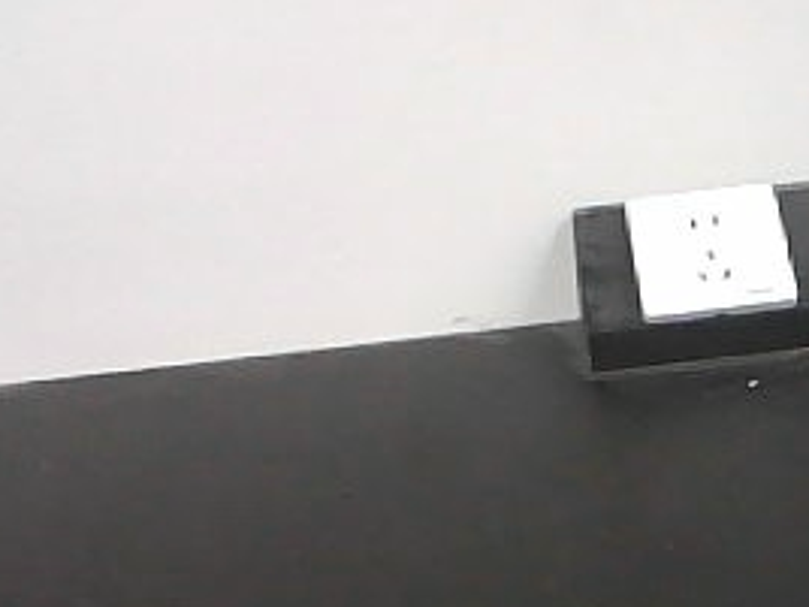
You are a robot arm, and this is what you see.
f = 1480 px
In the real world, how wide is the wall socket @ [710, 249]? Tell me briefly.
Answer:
Side to side, the width of the wall socket @ [710, 249] is about 8.6 centimeters.
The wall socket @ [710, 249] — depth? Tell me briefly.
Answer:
From the lens, the wall socket @ [710, 249] is about 82.7 centimeters away.
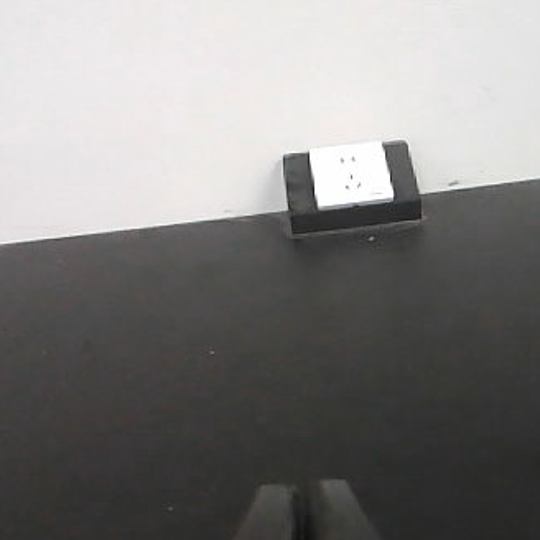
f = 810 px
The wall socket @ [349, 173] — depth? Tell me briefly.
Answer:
From the lens, the wall socket @ [349, 173] is about 90.0 centimeters away.
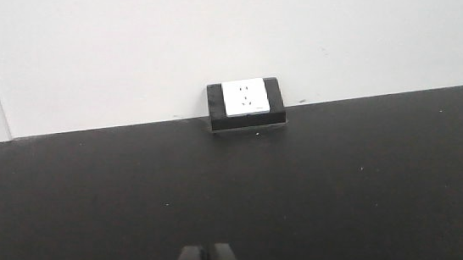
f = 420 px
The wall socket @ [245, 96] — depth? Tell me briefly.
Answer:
From the lens, the wall socket @ [245, 96] is about 82.4 centimeters away.
